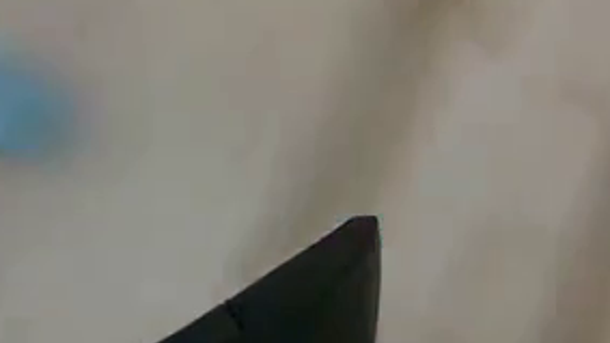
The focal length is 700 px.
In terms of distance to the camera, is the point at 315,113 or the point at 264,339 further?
the point at 315,113

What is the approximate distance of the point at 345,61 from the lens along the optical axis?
1.166 ft

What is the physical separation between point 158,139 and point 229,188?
0.041 m

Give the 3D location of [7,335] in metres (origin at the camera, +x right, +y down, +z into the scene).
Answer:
(-0.122, 0.068, 0.333)

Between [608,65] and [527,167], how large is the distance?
0.249 ft

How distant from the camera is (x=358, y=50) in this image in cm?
35.7

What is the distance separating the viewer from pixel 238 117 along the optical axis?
1.150ft

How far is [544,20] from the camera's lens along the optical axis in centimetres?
35.8

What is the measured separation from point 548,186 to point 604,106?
0.181ft

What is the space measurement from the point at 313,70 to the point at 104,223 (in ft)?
0.389

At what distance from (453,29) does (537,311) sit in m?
0.151

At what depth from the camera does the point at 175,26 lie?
14.19 inches

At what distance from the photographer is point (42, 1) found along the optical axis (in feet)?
1.194

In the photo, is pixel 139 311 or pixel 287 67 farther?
pixel 287 67

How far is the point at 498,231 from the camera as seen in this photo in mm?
336

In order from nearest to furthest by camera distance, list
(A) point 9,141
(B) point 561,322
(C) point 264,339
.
(C) point 264,339 < (B) point 561,322 < (A) point 9,141

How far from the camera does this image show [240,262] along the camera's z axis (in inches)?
13.26

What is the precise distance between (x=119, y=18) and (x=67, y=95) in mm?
44

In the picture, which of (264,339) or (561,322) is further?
(561,322)

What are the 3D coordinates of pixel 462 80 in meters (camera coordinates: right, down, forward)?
(0.081, -0.047, 0.353)

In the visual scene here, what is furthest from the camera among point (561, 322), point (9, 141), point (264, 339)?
point (9, 141)

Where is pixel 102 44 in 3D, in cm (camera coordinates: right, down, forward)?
(-9.4, -6.2, 35.9)

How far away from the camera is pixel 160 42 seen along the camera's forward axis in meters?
0.359
